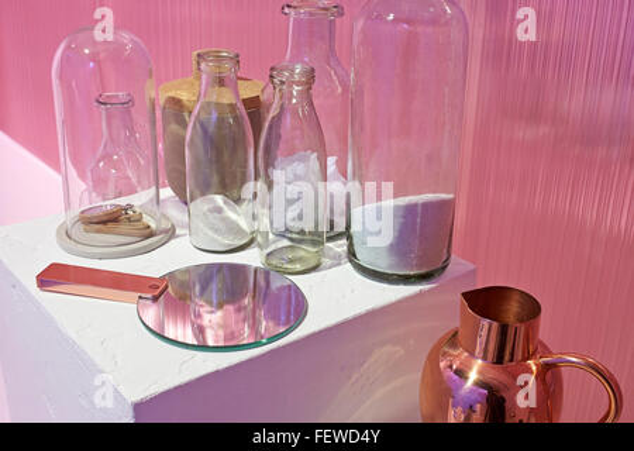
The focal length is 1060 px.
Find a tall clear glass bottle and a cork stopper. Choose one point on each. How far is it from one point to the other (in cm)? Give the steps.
Tall clear glass bottle: pixel (292, 175), depth ≈ 95.3 cm
Cork stopper: pixel (192, 89), depth ≈ 100.9 cm
Offset in the image plane ≈ 12.8 cm
Depth offset = 100.9 - 95.3 = 5.6 cm
Distance = √(offset in the image plane² + depth offset²) = √(12.8² + 5.6²) = 14.0 cm
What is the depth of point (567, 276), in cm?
100.4
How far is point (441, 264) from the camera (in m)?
0.954
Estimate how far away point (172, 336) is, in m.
0.857
